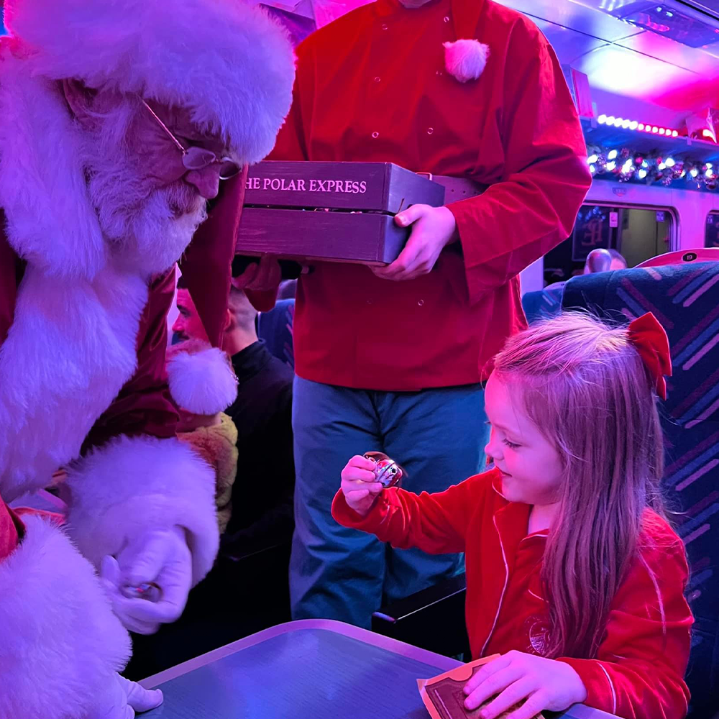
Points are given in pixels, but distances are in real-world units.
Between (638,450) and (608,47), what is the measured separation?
5518 millimetres

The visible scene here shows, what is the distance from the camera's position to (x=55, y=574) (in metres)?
0.62

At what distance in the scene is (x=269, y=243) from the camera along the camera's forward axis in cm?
122

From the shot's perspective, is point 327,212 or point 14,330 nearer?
point 14,330

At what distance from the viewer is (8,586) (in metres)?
0.60

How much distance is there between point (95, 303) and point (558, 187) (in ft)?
2.63

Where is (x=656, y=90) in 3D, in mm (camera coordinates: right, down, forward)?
(2679, -2427, 6762)

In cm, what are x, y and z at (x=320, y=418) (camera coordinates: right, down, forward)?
(-7, 11, 135)

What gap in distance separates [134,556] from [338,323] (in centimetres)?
62

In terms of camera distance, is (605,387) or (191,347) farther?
(191,347)

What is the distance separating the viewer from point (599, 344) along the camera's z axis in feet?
3.38

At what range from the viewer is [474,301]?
1.25 m

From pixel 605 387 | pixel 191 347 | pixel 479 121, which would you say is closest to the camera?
pixel 605 387

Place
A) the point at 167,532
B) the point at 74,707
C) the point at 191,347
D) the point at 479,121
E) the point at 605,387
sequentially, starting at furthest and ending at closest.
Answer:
the point at 191,347, the point at 479,121, the point at 605,387, the point at 167,532, the point at 74,707

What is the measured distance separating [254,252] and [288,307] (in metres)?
1.39

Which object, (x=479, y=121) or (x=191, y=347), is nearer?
(x=479, y=121)

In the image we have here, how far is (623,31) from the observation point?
534 centimetres

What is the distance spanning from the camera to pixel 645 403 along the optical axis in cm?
103

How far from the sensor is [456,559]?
4.48 ft

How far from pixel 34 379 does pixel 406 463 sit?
29.0 inches

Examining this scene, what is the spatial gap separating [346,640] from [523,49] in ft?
3.16

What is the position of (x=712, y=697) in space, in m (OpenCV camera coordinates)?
(0.53, 0.50, 1.12)

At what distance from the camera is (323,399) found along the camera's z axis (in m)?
1.34
